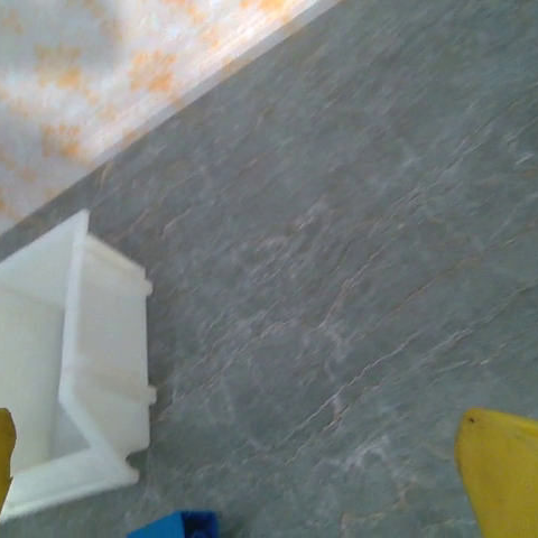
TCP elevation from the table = 5.9 inches
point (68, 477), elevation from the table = 1.5 inches
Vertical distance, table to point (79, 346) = 2.9 inches
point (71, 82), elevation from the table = 3.2 inches
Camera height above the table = 9.1 inches
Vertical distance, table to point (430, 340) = 0.0 inches
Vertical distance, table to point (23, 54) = 5.0 inches
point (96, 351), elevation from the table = 2.3 inches
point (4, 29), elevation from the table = 6.1 inches
